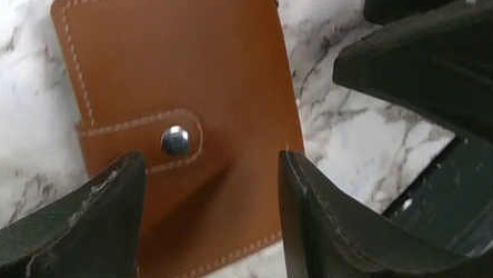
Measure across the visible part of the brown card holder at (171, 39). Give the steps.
Actual size ~ 7.7 cm
Edge pixels: (83, 150), (294, 103)
Size in pixels = sqrt((294 - 83)**2 + (150 - 103)**2) = 216 px
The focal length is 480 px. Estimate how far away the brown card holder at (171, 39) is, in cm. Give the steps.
Distance = focal length * actual size / size in pixels = 480 * 7.7 / 216 = 17.1 cm
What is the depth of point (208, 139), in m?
0.166
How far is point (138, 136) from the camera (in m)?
0.154
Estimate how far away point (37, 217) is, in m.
0.092
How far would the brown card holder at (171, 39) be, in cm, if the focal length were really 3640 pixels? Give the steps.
Distance = focal length * actual size / size in pixels = 3640 * 7.7 / 216 = 129.8 cm
